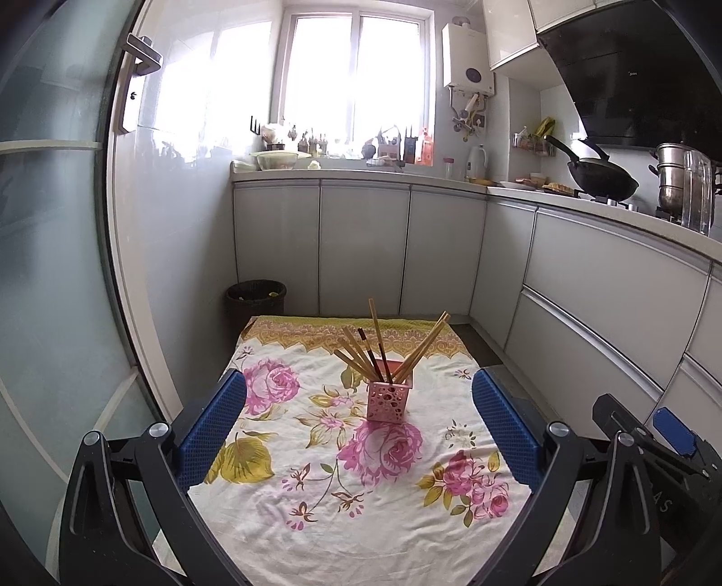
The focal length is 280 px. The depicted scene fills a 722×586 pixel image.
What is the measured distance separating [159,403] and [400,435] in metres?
0.458

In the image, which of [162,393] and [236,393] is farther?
[162,393]

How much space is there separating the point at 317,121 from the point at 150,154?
1.422 meters

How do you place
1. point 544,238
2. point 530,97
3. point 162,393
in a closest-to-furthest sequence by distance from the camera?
point 162,393 < point 544,238 < point 530,97

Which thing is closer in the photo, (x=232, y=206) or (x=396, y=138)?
(x=232, y=206)

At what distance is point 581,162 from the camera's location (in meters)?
0.701

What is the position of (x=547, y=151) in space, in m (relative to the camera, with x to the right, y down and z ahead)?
(1.119, -0.867, 1.233)

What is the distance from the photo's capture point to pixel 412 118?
162.8cm

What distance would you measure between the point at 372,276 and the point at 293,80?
151.3 centimetres

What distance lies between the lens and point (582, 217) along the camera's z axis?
642 millimetres

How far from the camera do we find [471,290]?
1.412m

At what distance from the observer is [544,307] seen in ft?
2.818

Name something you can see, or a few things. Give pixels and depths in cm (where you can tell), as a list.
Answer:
- pink perforated holder (389, 400): 46.4 cm
- black waste bin (256, 300)
- floral cloth (361, 505): 31.8 cm
- glass door (54, 271)

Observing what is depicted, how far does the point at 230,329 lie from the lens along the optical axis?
113.1 centimetres

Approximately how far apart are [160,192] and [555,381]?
134.9 centimetres

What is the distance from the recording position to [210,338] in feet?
3.023

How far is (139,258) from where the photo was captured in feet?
1.179

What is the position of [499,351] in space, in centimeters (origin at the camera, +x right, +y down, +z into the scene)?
(65.2, 26.6, 118.3)
